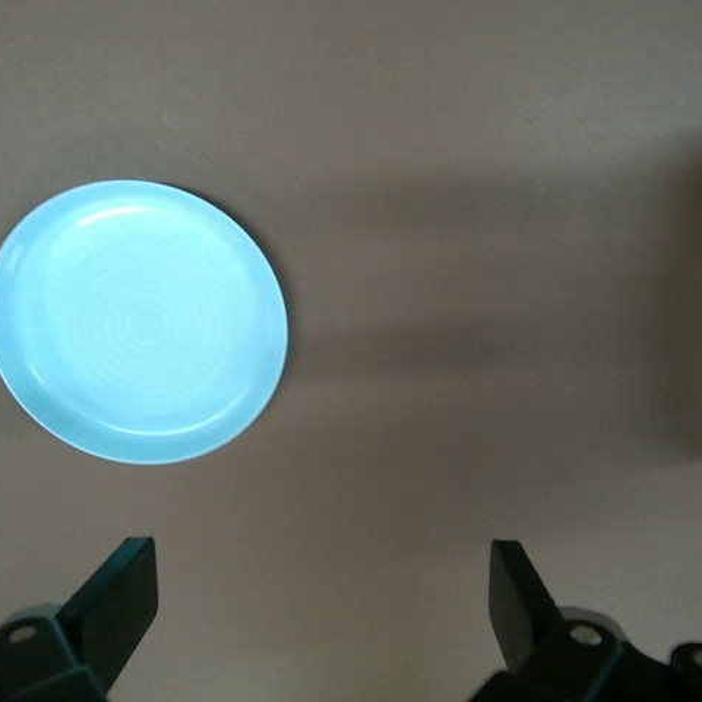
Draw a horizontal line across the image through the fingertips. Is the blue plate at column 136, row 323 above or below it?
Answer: above
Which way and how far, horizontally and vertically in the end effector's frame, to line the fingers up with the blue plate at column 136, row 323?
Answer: 13.7 cm left, 6.6 cm up
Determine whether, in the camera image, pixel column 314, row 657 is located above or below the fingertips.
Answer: below
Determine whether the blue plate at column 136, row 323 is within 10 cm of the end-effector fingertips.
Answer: no
